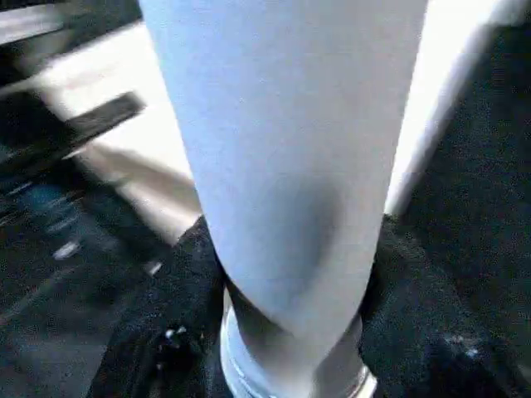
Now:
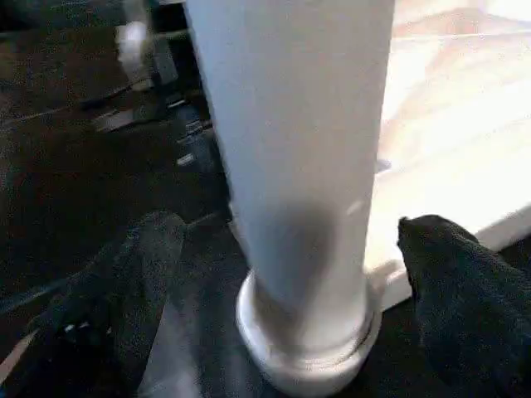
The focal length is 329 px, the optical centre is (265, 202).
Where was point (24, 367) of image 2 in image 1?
on the gripper
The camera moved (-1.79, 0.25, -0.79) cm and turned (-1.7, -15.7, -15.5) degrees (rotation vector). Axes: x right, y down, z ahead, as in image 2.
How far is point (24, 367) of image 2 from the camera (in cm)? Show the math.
Same point in image 1: it moves with the camera, so can't triangulate
Depth by eye ≈ 5.3 cm
